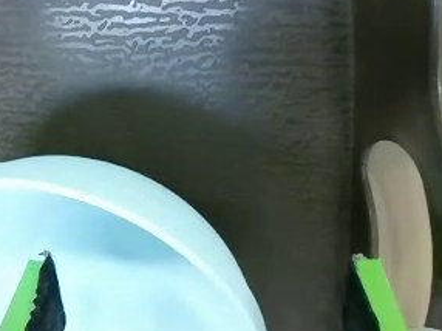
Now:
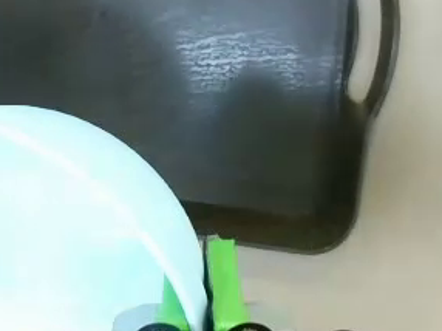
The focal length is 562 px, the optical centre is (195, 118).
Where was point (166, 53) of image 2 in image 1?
hidden
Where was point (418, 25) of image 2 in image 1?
out of view
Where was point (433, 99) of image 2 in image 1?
out of view
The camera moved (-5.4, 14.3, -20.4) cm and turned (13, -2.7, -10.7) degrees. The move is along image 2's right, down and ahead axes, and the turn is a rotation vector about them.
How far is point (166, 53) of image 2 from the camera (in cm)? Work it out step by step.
Same point in image 1: hidden, so can't triangulate
Depth ≈ 39.1 cm
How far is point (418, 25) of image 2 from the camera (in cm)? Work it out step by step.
Same point in image 1: out of view, so can't triangulate
Depth ≈ 34.9 cm
